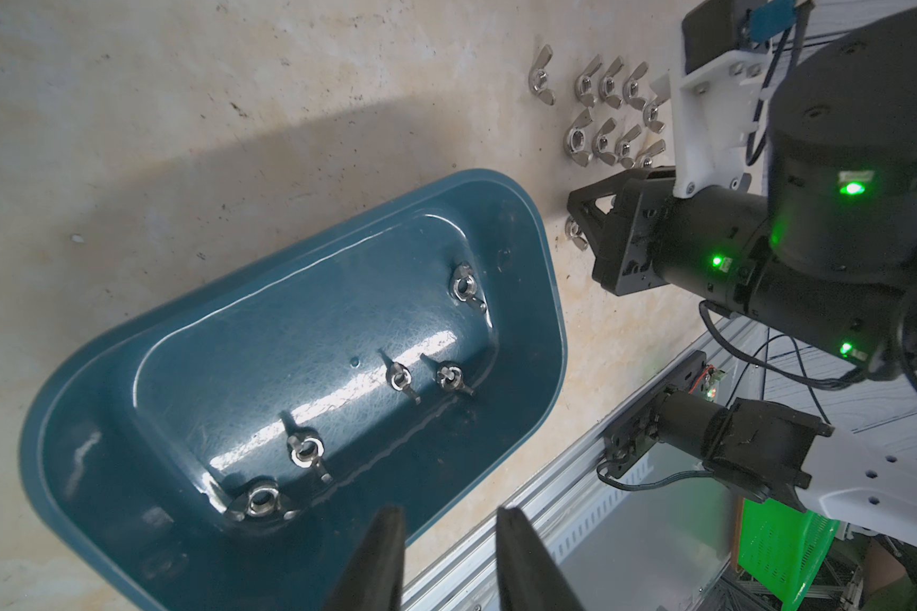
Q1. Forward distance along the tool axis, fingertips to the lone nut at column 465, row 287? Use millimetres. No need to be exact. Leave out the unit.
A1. 176

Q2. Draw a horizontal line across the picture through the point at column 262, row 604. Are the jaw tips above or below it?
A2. above

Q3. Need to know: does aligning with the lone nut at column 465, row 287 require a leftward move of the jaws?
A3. no

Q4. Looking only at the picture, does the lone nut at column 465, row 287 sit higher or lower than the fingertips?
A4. higher

